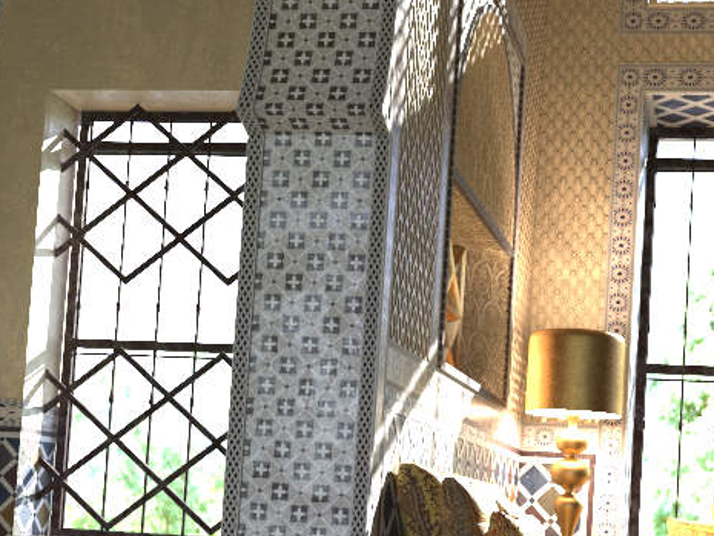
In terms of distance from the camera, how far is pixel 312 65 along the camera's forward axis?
662 cm

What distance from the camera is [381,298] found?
21.0 feet

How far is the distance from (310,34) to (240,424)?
1.88 metres

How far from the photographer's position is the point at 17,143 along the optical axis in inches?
504

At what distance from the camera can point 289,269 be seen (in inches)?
258

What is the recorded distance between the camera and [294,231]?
6.58 m

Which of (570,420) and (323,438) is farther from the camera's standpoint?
(570,420)

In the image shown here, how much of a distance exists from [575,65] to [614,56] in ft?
1.12

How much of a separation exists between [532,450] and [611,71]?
3238mm

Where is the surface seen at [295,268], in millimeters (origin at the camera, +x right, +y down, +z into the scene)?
(-285, 5, 6545)

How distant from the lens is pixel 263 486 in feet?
20.9

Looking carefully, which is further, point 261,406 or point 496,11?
point 496,11

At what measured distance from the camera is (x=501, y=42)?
9568 millimetres

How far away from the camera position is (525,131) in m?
10.8

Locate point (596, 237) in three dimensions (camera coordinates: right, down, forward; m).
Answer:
(1.98, -0.26, 11.27)

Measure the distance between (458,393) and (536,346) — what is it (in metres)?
1.94

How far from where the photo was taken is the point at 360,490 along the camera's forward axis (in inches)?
245

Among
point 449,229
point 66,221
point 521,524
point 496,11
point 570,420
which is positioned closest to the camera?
point 521,524

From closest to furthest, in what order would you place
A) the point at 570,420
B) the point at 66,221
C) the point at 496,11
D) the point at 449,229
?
the point at 449,229 < the point at 496,11 < the point at 570,420 < the point at 66,221

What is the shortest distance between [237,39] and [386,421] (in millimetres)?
6509

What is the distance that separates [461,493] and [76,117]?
7762mm

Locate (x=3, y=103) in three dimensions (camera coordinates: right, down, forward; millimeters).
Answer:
(-3143, -1437, 12921)

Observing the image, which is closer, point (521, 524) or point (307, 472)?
point (307, 472)
